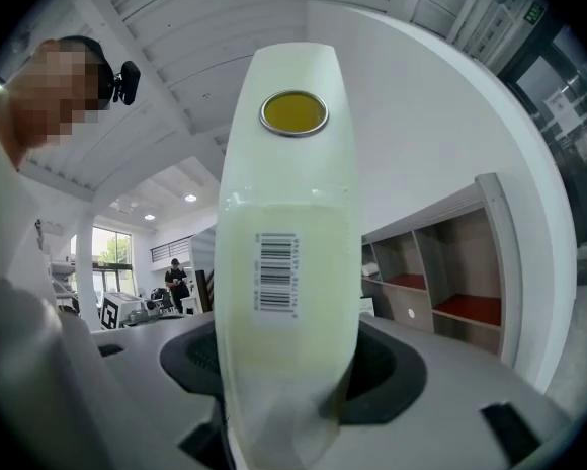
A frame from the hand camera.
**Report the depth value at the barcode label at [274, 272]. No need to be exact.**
7 cm

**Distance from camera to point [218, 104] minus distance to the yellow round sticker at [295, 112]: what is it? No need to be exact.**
109 cm

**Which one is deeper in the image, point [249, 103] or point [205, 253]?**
Point [205, 253]

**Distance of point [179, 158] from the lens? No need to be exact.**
141 cm

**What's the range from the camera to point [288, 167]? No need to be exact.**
8 cm

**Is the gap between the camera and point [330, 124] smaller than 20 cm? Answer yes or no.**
Yes

